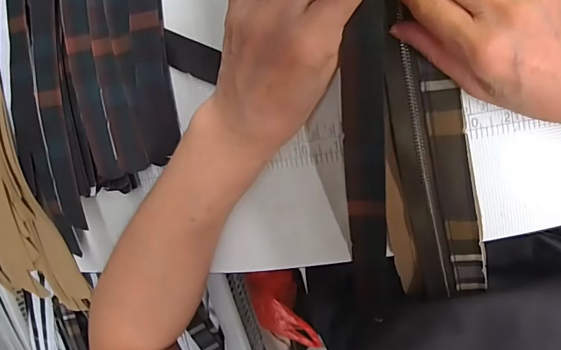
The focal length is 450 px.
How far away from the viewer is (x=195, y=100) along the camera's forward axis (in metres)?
0.28

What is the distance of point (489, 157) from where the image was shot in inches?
9.25

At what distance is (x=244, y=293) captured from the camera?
1.860 feet

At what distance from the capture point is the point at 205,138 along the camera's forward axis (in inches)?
9.34

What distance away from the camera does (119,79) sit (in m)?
0.28

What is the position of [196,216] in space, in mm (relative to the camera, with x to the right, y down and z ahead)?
(-49, 24, 249)

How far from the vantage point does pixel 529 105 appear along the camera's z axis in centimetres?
18.9

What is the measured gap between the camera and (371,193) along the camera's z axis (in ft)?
0.80

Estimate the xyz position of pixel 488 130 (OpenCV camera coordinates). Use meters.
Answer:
(0.118, -0.024, 0.232)

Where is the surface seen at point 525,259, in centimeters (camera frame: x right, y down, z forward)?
(22.2, 8.7, 36.5)

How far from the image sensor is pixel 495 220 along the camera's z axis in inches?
9.61

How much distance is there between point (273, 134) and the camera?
0.763 ft

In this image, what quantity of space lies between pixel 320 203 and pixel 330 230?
0.02 metres
